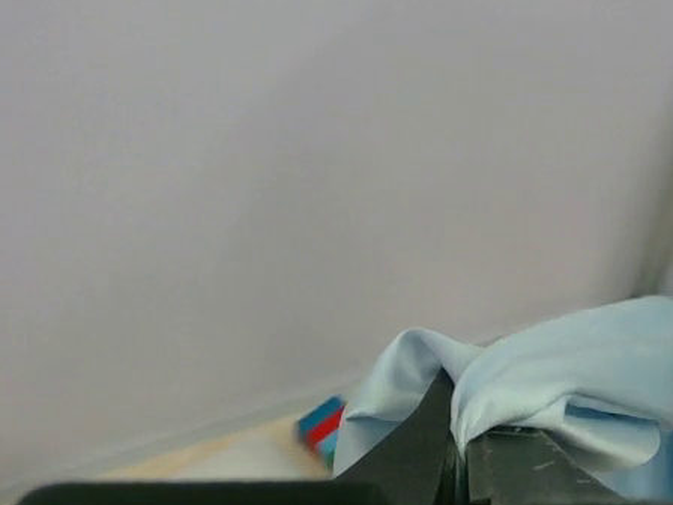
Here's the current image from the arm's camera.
How far from the camera would you say the point at 248,203 is? Round it.
Answer: It's about 67 cm away.
How far from the camera would you say the point at 114,504 is? Round it.
Answer: It's about 4 cm away.
How far from the camera would you say the point at 332,367 is? Round it.
Answer: It's about 84 cm away.
How far from the camera would you say the point at 274,412 is? Round it.
Answer: It's about 82 cm away.
